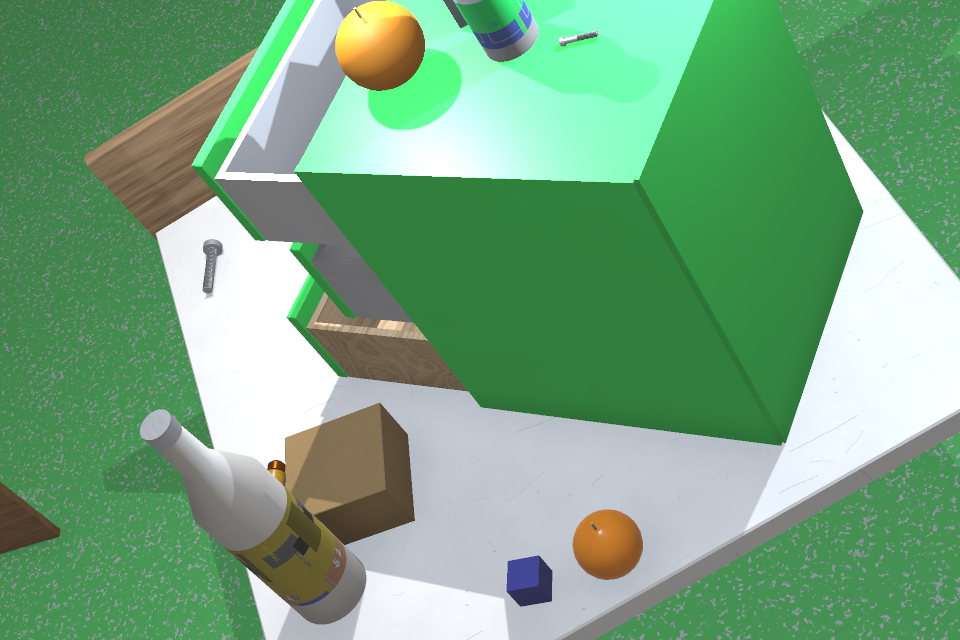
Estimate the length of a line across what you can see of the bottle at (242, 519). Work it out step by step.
Real size ≈ 7.3 cm
Opposite edges: (220, 543), (279, 482)
Size in the image = √((279 − 220)² + (543 − 482)²) = 85 px
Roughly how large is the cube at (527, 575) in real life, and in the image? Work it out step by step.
Real size ≈ 4.1 cm
Opposite edges: (525, 558), (533, 604)
Size in the image = √((533 − 525)² + (604 − 558)²) = 47 px
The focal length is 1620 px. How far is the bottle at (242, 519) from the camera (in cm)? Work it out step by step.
Depth = focal length × real size ÷ size in the image = 1620 × 7.3 ÷ 85 = 139.1 cm
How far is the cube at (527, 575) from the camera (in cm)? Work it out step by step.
Depth = focal length × real size ÷ size in the image = 1620 × 4.1 ÷ 47 = 141.3 cm
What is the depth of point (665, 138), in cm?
120.2
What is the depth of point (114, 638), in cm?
259.3
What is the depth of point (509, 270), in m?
1.353
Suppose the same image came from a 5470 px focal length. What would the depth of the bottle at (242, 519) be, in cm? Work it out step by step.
Depth = focal length × real size ÷ size in the image = 5470 × 7.3 ÷ 85 = 469.8 cm
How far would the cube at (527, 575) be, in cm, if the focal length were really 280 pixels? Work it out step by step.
Depth = focal length × real size ÷ size in the image = 280 × 4.1 ÷ 47 = 24.4 cm
